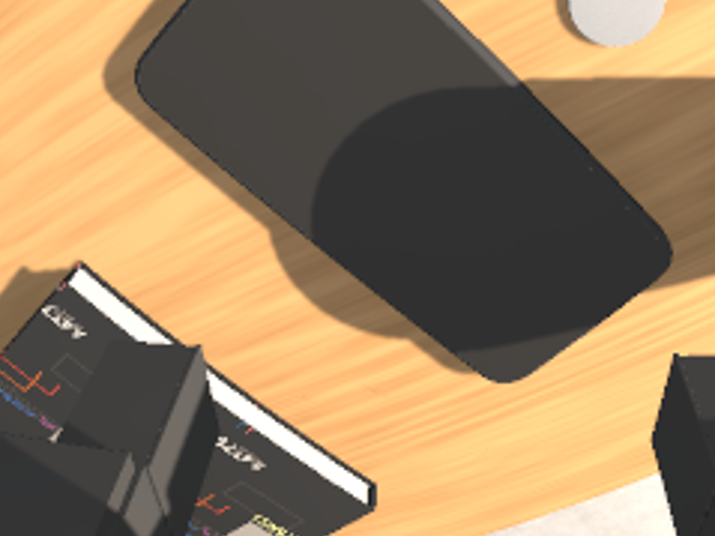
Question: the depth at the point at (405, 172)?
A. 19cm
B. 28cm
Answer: A.

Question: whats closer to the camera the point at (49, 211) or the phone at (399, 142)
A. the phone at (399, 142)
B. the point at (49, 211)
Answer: A.

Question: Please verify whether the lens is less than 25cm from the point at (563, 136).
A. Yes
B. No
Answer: A.

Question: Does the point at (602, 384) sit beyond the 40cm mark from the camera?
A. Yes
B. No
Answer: B.

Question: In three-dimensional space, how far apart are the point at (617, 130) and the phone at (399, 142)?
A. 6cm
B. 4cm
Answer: A.

